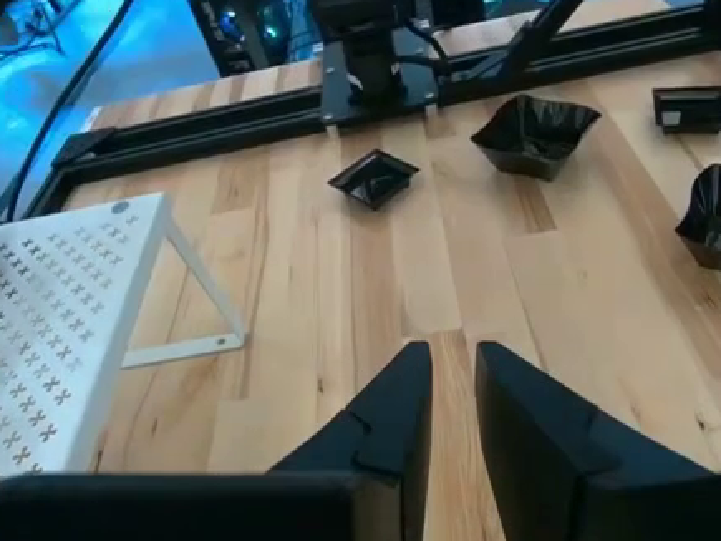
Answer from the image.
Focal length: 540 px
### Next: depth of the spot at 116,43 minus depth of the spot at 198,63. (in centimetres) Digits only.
53.7

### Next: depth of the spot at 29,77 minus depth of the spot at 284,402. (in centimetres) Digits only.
311.9

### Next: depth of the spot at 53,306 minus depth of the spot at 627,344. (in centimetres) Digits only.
-5.7

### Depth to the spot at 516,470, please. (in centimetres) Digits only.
7.8

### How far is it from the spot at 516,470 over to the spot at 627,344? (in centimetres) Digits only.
29.4

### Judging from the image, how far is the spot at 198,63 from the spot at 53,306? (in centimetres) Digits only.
306.0

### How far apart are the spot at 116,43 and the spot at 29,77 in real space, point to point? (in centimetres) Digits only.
55.8

